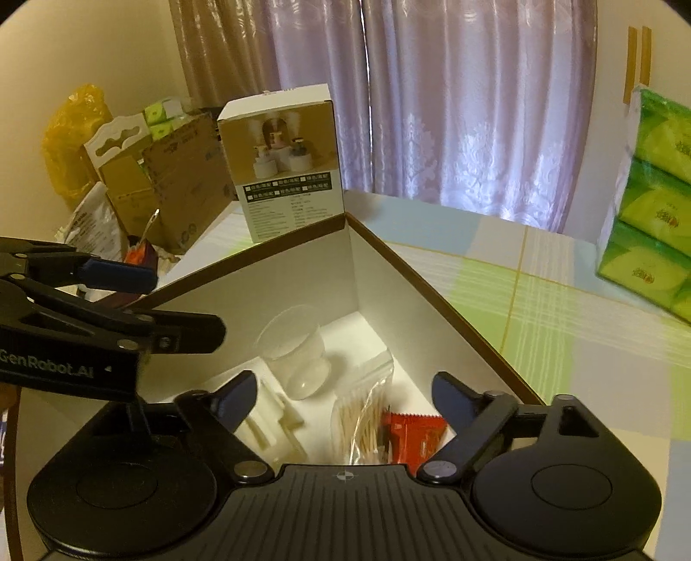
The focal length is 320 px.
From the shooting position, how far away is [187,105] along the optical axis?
1002mm

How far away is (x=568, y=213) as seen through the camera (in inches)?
39.85

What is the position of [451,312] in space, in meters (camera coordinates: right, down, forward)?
(0.062, 0.010, 0.175)

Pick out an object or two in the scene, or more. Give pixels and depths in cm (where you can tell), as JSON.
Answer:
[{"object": "clear plastic cup", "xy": [298, 354]}, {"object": "red packet", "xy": [415, 436], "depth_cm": 20.9}, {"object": "white product box", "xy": [290, 164], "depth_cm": 35.7}, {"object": "white plastic holder", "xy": [268, 423], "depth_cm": 22.9}]

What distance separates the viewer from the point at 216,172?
3.697 feet

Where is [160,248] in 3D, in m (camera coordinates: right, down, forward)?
(-0.607, -0.157, 0.960)

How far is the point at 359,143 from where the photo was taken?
4.114 feet

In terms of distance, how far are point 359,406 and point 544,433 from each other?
6.97 inches

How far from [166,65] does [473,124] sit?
1577 millimetres

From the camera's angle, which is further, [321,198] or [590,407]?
[321,198]

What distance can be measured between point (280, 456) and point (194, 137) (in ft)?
3.656

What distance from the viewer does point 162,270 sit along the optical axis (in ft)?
2.915

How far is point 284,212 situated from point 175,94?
1612 millimetres

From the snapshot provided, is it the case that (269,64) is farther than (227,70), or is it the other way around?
(227,70)

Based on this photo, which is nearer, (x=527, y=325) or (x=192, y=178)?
(x=527, y=325)

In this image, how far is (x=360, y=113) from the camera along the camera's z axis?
114.9cm

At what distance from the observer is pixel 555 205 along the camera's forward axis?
1.027 meters

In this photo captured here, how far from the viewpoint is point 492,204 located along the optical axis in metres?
1.192
